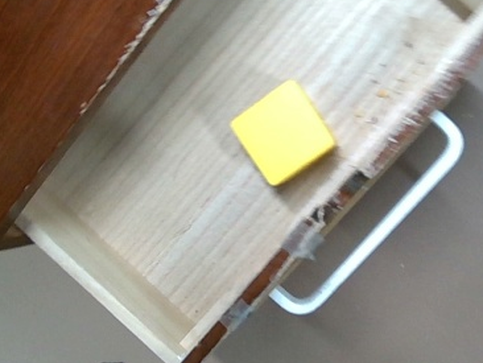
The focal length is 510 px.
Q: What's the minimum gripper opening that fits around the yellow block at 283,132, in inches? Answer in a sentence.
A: To fit around the yellow block at 283,132, the fingers should spread 2.0 inches.
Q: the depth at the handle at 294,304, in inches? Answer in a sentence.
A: The z-distance from the camera to the handle at 294,304 is 13.5 inches.
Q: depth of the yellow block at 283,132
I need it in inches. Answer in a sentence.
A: The camera sees the yellow block at 283,132 at a depth of 12.5 inches.
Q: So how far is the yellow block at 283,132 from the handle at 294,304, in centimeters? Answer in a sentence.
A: Between the yellow block at 283,132 and the handle at 294,304, the distance is 11.5 centimeters.
